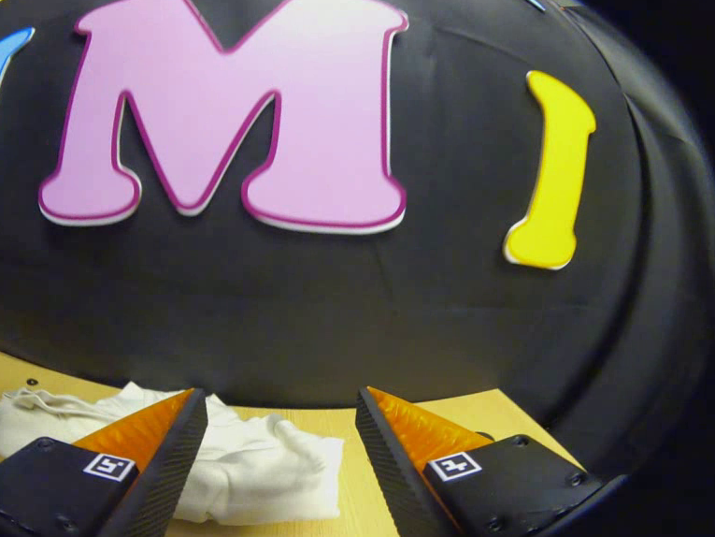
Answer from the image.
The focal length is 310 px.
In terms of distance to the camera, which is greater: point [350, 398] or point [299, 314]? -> point [350, 398]
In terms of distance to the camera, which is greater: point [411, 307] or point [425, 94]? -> point [411, 307]
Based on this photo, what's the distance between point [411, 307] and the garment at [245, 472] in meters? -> 0.297 m
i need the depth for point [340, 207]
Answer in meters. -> 0.267 m
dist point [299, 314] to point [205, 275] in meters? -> 0.111 m
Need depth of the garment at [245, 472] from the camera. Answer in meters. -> 0.255 m
